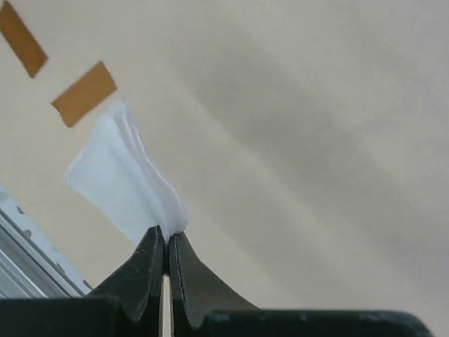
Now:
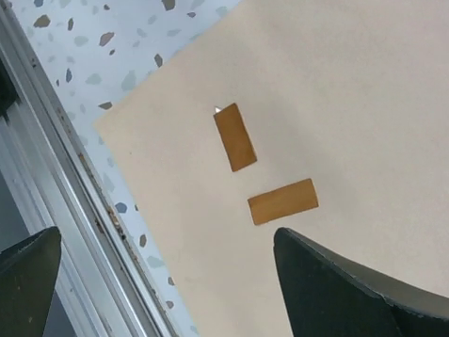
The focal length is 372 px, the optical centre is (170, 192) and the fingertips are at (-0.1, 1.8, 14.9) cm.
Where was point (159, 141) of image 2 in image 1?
out of view
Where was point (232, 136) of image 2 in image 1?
[18, 38]
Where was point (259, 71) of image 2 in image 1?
out of view
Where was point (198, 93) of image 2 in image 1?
out of view
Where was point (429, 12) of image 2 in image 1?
out of view
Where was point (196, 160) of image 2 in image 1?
out of view
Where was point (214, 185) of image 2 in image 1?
[19, 98]
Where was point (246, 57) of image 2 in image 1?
out of view
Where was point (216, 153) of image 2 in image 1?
[10, 62]
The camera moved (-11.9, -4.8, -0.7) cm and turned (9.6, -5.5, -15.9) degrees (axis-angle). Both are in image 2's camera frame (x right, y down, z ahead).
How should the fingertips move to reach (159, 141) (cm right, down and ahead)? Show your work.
Same point in image 1: out of view, so can't triangulate
Depth ≈ 37.0 cm
Right of the camera = (x − centre x) × depth / focal length = (159 − 170) × 37.0 / 372 = -1.1 cm
Down from the camera = (y − centre y) × depth / focal length = (141 − 192) × 37.0 / 372 = -5.1 cm
From the fingertips = (right, down, depth) − fingertips = (-1.1, -5.1, 37.0) − (-0.1, 1.8, 14.9) = (-1.0, -6.9, 22.1) cm
Would the fingertips close on that exact spot? no
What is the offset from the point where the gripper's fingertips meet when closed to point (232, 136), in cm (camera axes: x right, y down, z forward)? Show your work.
Same point in image 1: (18, 38)
Lens distortion: small
Without the rotation = (18, 38) rotated by (-9.6, 5.5, 15.9) degrees = (101, 82)
Shift in x = 101 − 232 = -131 px
Pixels from centre = 101 − 170 = -69 px
Depth = (focal length × move right − pixels from centre × move ahead) / shift = (372 × (-11.9) − (-69) × (-0.7)) / (-131) = (-4426.8 − 48.3) / (-131) = -4475.1 / (-131) = 34.2 cm
Right of the camera = (x − centre x) × depth / focal length = (232 − 170) × 34.2 / 372 = 5.7 cm
Down from the camera = (y − centre y) × depth / focal length = (136 − 192) × 34.2 / 372 = -5.1 cm
From the fingertips = (right, down, depth) − fingertips = (5.7, -5.1, 34.2) − (-0.1, 1.8, 14.9) = (5.8, -6.9, 19.3) cm
Would the fingertips close on that exact spot? no
